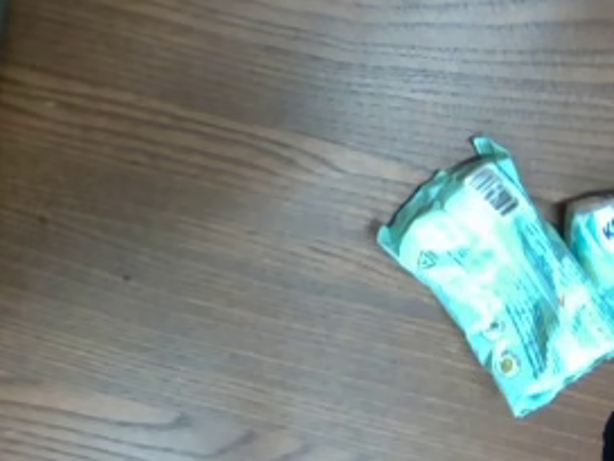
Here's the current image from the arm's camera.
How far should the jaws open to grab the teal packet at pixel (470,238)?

About 64 mm, judging by the image.

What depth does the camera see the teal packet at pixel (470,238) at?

I'd say 357 mm.

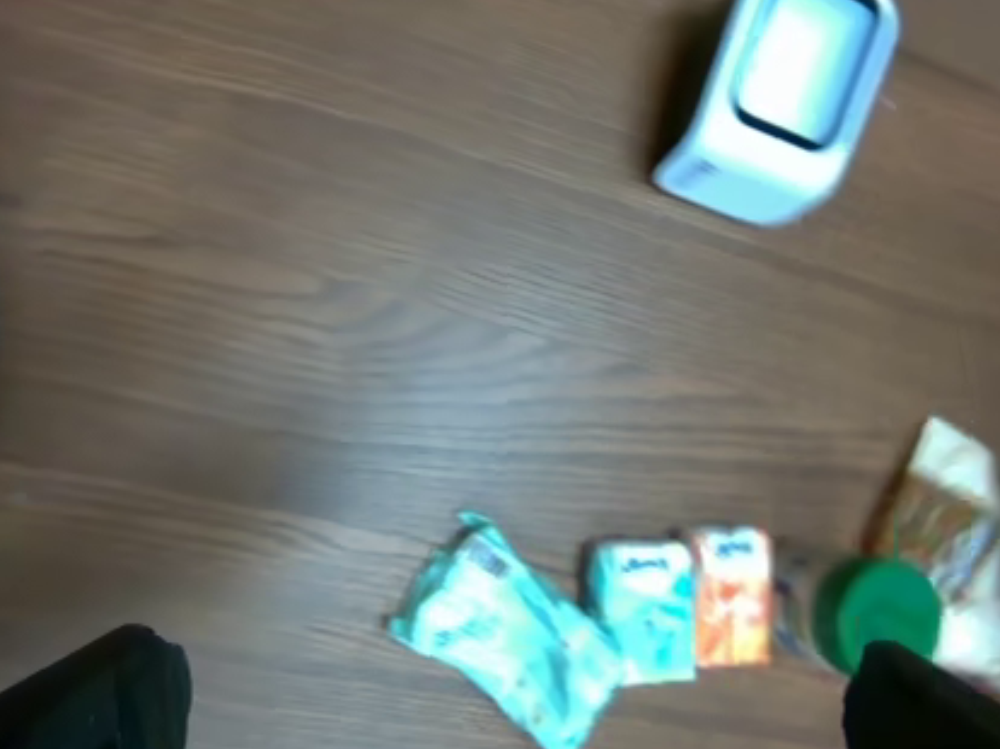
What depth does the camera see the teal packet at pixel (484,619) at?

I'd say 406 mm.

